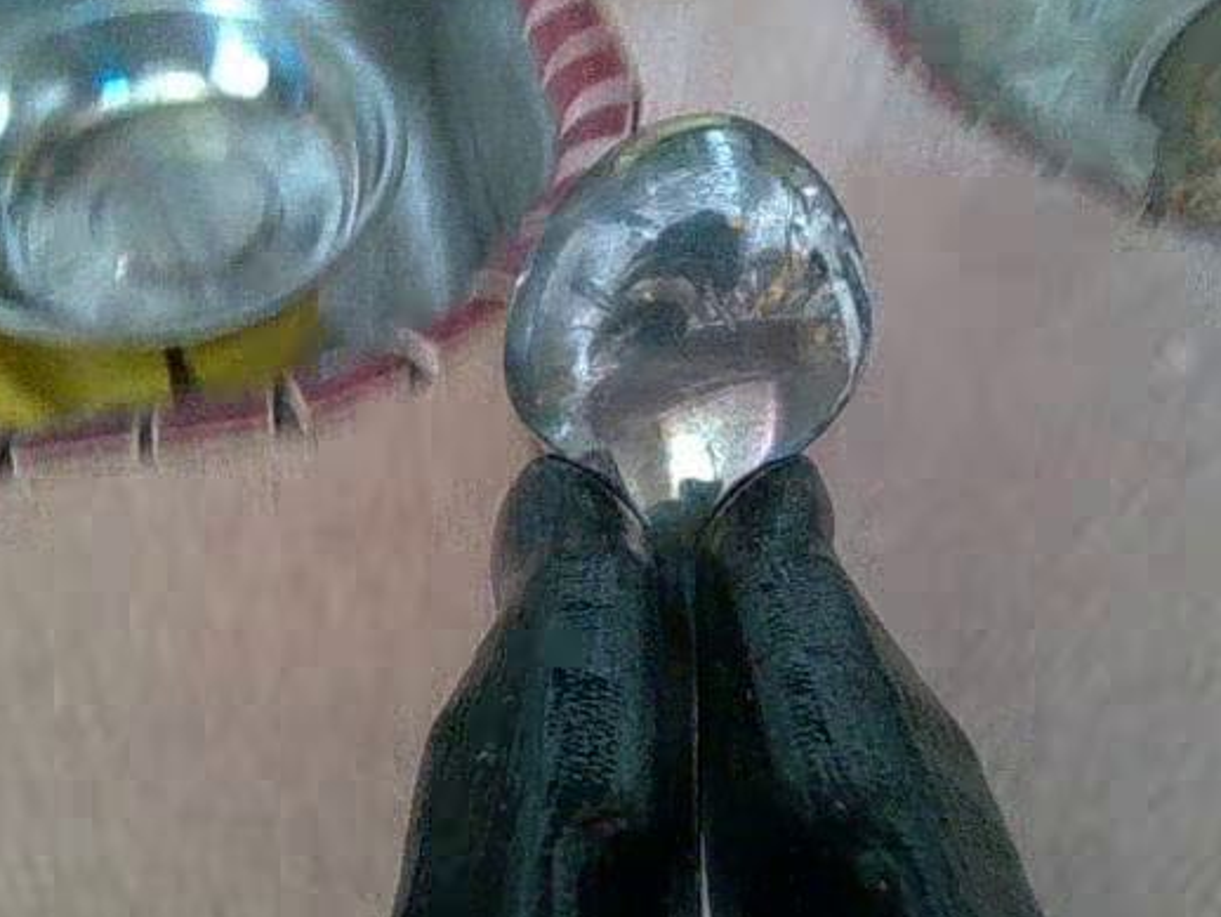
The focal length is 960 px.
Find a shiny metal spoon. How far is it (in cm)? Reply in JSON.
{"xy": [691, 314], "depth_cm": 10.0}
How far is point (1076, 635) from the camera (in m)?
0.136
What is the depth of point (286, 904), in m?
0.109
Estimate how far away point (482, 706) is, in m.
0.064
